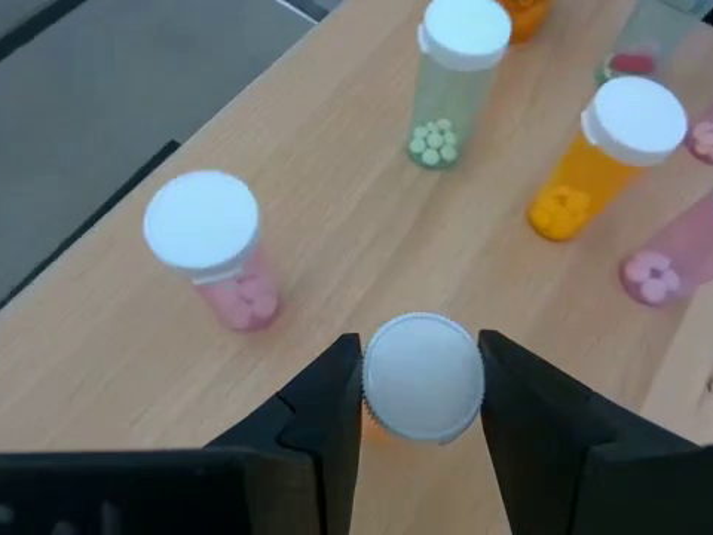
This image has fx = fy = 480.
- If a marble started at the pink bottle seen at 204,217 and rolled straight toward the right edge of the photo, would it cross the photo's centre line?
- yes
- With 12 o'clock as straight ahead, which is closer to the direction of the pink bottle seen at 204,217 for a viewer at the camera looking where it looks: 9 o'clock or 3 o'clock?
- 9 o'clock
